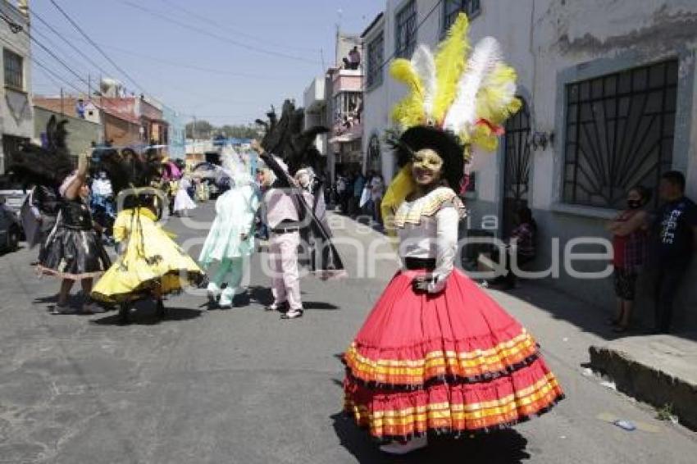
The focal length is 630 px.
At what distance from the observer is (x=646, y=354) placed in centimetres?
490

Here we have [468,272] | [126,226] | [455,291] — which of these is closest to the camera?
[455,291]

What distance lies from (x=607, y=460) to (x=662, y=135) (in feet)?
14.3

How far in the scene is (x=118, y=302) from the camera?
6.79m

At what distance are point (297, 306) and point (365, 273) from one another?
3721mm

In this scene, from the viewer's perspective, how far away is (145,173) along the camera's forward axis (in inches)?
284

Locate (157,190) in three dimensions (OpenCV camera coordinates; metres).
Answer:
(-2.23, -0.48, 7.35)

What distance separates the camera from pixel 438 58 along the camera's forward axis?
4.36 metres

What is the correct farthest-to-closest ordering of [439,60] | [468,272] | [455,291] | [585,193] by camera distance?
[468,272] > [585,193] > [439,60] > [455,291]

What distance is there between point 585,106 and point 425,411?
6.33m

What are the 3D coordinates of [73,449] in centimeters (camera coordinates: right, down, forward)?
(-166, 131, 381)

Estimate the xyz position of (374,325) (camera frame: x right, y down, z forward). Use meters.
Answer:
(0.15, 0.54, 3.68)

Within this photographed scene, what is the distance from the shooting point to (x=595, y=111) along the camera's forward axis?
321 inches

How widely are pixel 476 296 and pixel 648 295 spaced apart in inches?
160

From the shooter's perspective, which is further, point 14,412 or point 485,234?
point 485,234

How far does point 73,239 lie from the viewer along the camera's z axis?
7266 millimetres

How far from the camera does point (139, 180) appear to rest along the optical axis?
7160 mm

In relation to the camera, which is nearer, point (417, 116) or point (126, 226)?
point (417, 116)

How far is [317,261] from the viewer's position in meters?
7.71

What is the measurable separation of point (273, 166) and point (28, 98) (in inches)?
772

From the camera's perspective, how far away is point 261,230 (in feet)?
43.7

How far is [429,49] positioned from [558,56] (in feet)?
17.0

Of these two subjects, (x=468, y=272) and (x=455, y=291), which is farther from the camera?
(x=468, y=272)
